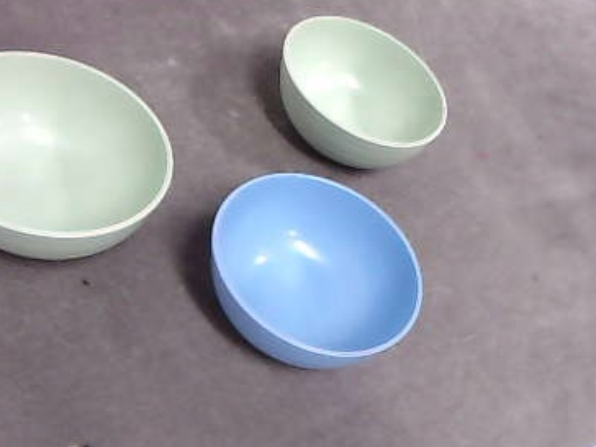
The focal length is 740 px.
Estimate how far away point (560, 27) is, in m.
0.88
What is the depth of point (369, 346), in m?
0.46
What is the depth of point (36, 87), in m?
0.46
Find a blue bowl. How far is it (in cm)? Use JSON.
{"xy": [316, 270], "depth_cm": 51.3}
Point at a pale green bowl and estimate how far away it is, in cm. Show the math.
Location: (362, 99)
Edge pixels: (292, 28), (417, 153)
Apparent size = √((417 - 292)² + (153 - 28)²) = 177 px
Real size ≈ 14.5 cm
Distance from the camera = focal length · real size / apparent size = 740 · 14.5 / 177 = 60.6 cm
